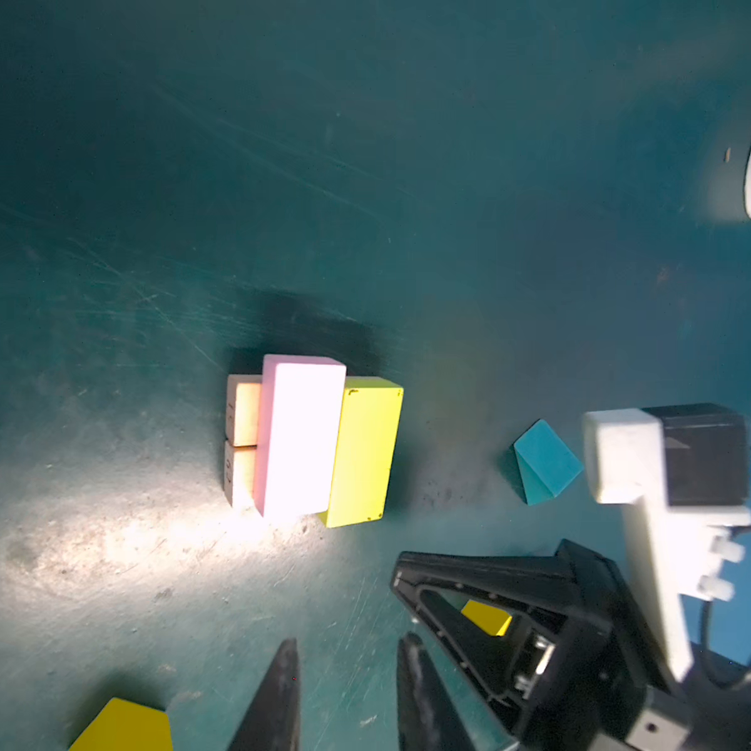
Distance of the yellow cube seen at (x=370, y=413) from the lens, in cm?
Depth: 17.8 cm.
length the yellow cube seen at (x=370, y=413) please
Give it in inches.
Looks like 2.5 in.
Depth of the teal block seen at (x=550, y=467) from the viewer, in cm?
Depth: 27.6 cm.
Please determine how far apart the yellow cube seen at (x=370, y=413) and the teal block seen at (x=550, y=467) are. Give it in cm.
Somewhere around 16.1 cm.
